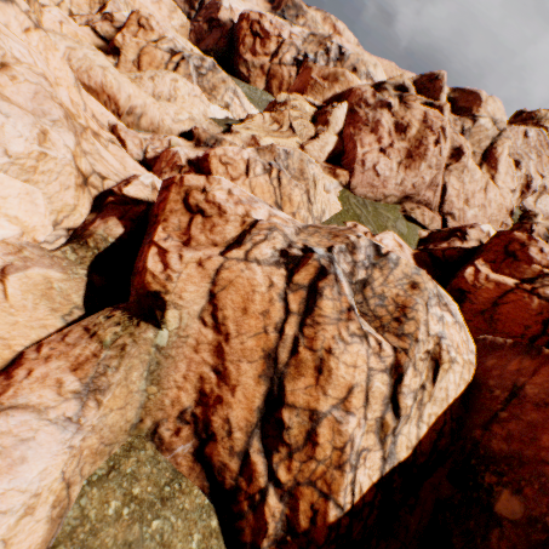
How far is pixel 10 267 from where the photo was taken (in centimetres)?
1063

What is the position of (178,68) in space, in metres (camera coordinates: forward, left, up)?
(38.26, 8.83, 18.84)

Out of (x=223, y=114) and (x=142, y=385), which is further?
(x=223, y=114)

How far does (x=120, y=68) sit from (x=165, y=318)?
35514 mm

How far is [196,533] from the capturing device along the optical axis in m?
8.90

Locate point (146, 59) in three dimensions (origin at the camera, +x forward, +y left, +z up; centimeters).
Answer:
(3820, 1180, 1952)

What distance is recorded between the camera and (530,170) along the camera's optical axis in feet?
98.2

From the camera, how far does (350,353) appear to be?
1022 centimetres

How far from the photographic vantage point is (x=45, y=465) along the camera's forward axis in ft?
25.0

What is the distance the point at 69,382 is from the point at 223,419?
376 cm

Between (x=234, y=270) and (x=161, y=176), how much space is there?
354 inches

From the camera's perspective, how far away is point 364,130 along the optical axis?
78.2ft

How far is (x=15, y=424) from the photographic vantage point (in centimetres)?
786

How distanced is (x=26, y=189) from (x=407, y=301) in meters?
11.9

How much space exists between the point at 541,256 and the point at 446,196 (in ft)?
26.2

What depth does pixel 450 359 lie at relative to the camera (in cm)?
1184

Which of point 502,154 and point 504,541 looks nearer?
point 504,541

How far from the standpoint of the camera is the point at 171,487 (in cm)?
928

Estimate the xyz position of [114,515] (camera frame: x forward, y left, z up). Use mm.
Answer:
(8346, 3626, -5484)

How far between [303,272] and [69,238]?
7.86 meters

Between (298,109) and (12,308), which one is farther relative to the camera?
(298,109)

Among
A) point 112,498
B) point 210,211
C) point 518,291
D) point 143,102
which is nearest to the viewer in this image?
point 112,498

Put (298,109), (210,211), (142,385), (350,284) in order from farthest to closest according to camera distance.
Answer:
(298,109) → (210,211) → (350,284) → (142,385)
